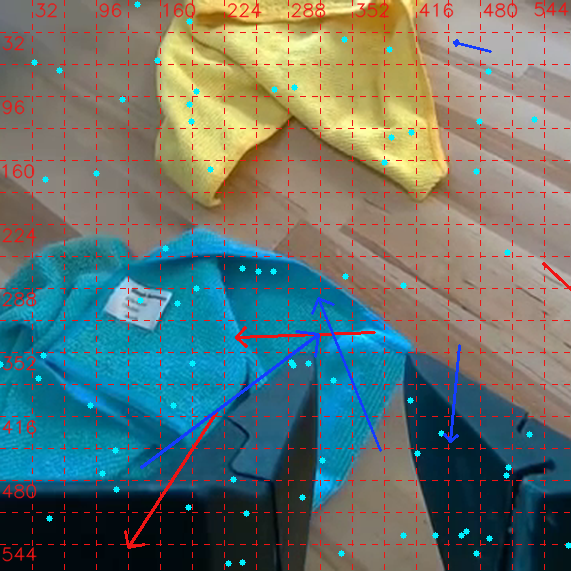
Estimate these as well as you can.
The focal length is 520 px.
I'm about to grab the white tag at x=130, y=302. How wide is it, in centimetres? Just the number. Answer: 2.0
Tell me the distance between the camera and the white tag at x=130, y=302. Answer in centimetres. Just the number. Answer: 25.3
